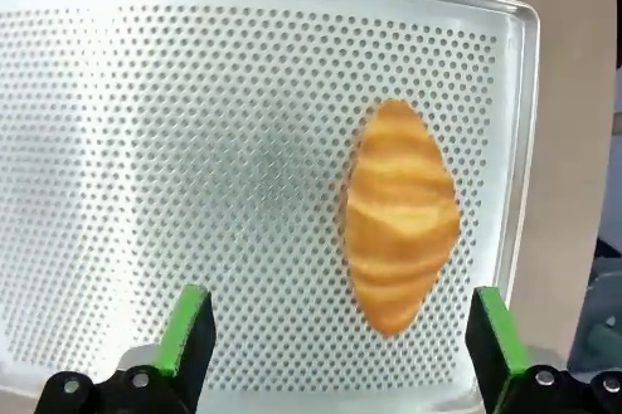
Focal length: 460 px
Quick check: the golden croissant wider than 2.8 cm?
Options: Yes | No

Yes

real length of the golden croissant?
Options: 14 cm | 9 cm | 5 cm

14 cm

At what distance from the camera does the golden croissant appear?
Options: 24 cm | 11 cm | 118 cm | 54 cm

24 cm

